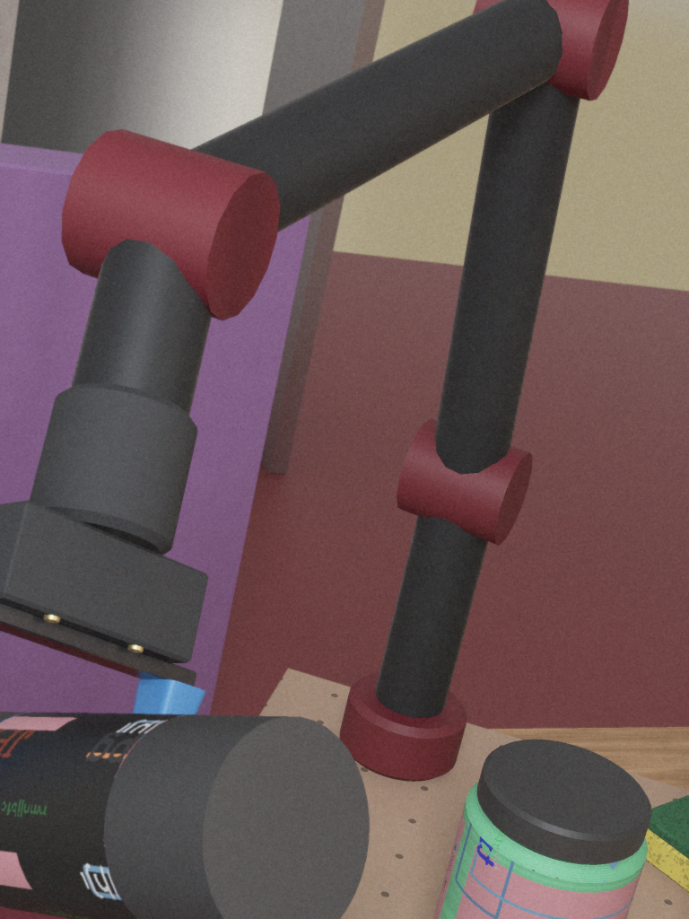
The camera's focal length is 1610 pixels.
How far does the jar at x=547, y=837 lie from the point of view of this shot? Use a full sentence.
From the viewpoint of this photo, the jar at x=547, y=837 is 64.7 cm away.
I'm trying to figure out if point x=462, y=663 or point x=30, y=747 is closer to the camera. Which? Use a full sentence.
Looking at point x=462, y=663 and point x=30, y=747, what sits nearer the lens is point x=30, y=747.
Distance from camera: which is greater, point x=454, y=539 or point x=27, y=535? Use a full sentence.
Seen from the camera, of point x=454, y=539 and point x=27, y=535 the further one is point x=454, y=539.
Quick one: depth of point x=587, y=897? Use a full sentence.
The distance between the camera and point x=587, y=897 comes out to 65.3 cm.
